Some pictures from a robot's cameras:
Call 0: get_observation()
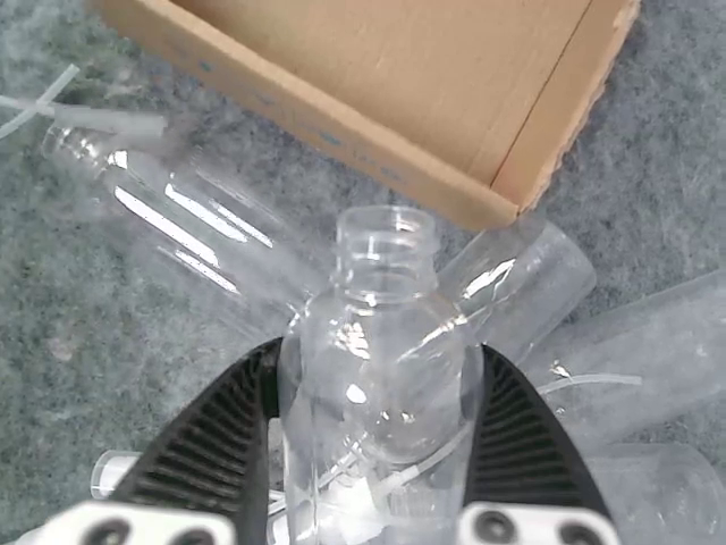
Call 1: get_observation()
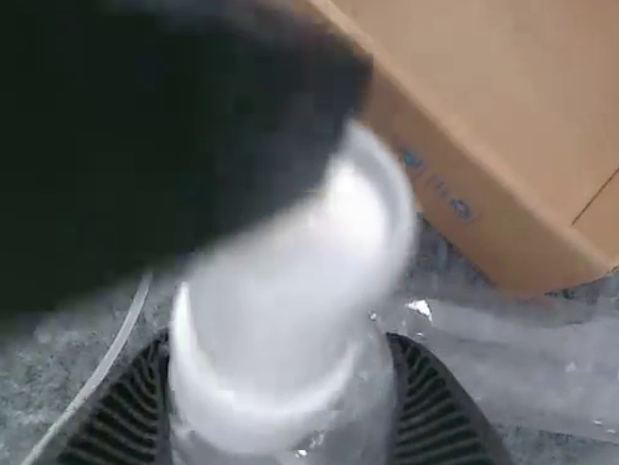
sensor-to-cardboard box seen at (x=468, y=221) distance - 19cm
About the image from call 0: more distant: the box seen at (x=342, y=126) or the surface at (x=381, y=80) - the surface at (x=381, y=80)
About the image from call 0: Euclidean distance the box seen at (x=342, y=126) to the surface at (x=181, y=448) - 10cm
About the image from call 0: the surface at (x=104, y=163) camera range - 20cm
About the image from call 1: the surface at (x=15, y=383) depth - 18cm
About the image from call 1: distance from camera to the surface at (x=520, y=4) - 25cm
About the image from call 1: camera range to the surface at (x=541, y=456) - 20cm
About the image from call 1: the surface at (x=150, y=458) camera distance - 9cm
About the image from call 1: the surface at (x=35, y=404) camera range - 18cm
